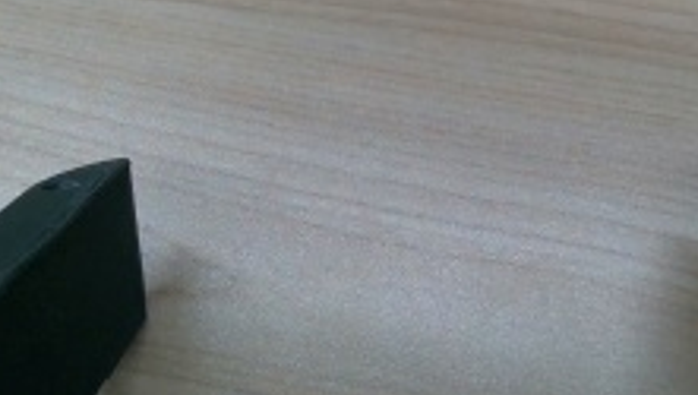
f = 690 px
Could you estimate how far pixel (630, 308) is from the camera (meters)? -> Around 0.101 m
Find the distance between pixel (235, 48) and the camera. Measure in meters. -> Around 0.122 m
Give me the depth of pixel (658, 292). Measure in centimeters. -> Around 10.1 cm
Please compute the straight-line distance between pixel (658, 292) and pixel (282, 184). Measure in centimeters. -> Around 6.0 cm
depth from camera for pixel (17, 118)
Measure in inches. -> Around 4.7 in
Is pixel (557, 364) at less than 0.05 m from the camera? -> No
